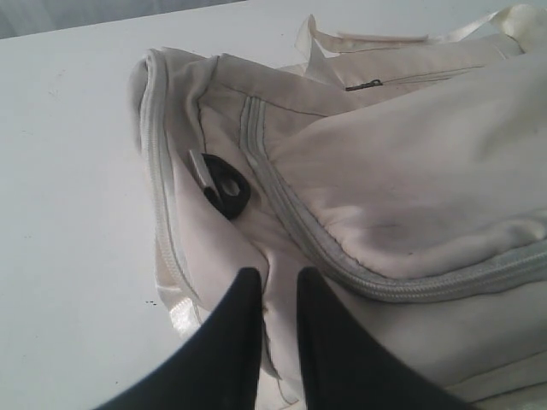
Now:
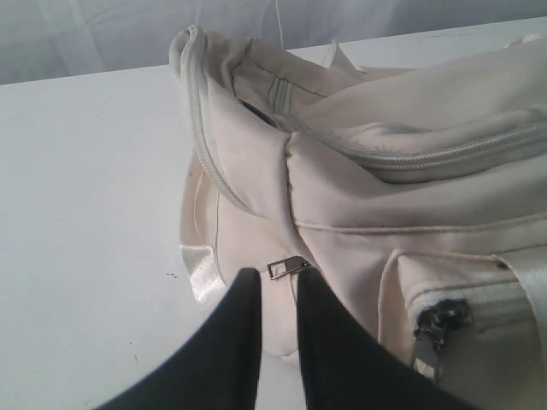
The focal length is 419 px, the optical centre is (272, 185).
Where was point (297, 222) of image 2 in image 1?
[275, 365]
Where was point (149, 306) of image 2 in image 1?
[130, 342]
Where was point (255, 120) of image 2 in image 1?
[227, 241]
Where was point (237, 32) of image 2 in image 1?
out of view
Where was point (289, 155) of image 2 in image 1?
[265, 309]
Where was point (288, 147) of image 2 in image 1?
[264, 299]
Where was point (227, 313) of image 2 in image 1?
on the gripper
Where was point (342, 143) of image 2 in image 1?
[319, 236]
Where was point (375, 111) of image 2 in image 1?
[353, 150]
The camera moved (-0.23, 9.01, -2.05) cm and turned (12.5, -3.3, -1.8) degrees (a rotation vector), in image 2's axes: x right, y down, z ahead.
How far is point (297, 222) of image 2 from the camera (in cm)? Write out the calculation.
Match in image 1: (275, 365)
Lens distortion: small
Without the rotation = (275, 365) rotated by (-12.5, 3.3, 1.8) degrees = (293, 488)
Disparity in y = 488 − 222 = 266 px
Pixels from centre = 488 − 185 = 303 px
Depth = (focal length × move down − pixels from centre × move ahead) ÷ disparity = (419 × 9.01 − 303 × (-2.05)) ÷ 266 = (3775.19 − (-621.15)) ÷ 266 = 4396.34 ÷ 266 = 16.5 cm
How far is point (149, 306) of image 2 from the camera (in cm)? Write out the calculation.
Match in image 1: (130, 342)
Lens distortion: small
Without the rotation = (130, 342) rotated by (-12.5, 3.3, 1.8) degrees = (135, 448)
Disparity in y = 448 − 306 = 142 px
Pixels from centre = 448 − 185 = 263 px
Depth = (focal length × move down − pixels from centre × move ahead) ÷ disparity = (419 × 9.01 − 263 × (-2.05)) ÷ 142 = (3775.19 − (-539.15)) ÷ 142 = 4314.34 ÷ 142 = 30.4 cm
